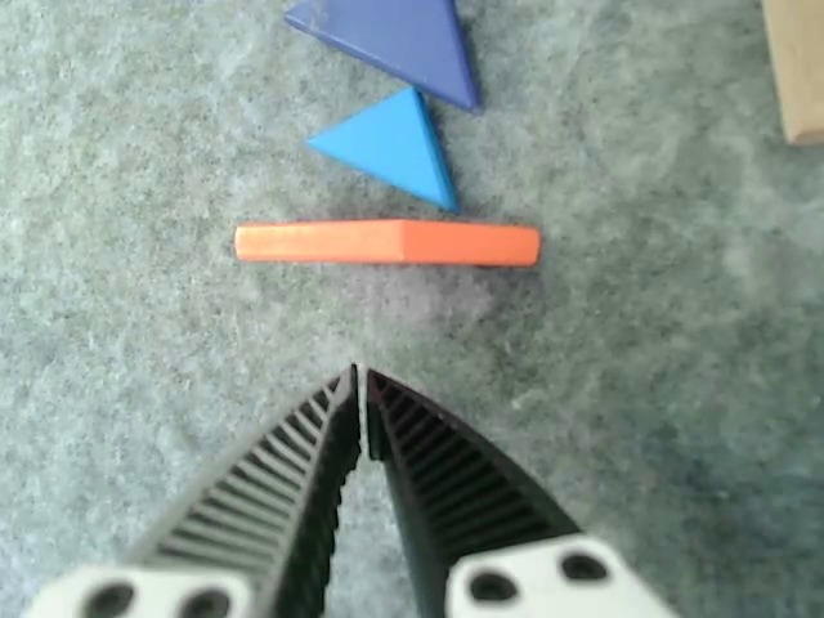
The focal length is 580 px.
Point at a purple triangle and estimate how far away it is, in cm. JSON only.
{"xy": [393, 31], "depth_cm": 16.6}
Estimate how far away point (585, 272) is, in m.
0.153
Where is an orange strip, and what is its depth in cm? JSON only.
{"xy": [388, 243], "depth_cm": 13.7}
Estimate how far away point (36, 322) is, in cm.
22.5
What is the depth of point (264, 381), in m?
0.188
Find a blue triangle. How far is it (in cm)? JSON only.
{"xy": [388, 143], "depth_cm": 16.6}
